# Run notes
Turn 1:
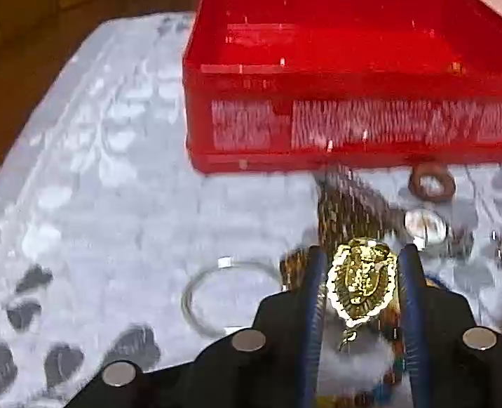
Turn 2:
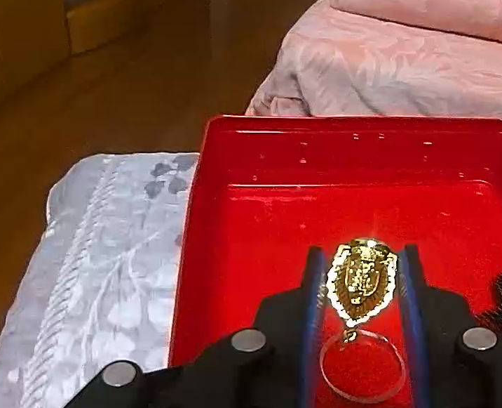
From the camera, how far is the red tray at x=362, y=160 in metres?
0.334 m.
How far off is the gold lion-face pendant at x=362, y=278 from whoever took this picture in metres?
0.117 m.
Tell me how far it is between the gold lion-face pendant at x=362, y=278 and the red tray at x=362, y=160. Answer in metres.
0.232 m.
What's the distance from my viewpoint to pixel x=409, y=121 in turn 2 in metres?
0.310 m.
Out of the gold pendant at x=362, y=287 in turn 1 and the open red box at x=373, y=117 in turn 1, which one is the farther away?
The open red box.
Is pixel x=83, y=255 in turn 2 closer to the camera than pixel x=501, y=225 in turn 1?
Nope.
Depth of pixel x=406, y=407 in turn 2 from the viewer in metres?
0.206 m.
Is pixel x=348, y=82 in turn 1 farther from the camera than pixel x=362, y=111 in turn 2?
Nope.
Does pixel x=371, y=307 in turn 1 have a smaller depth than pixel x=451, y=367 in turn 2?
Nope.
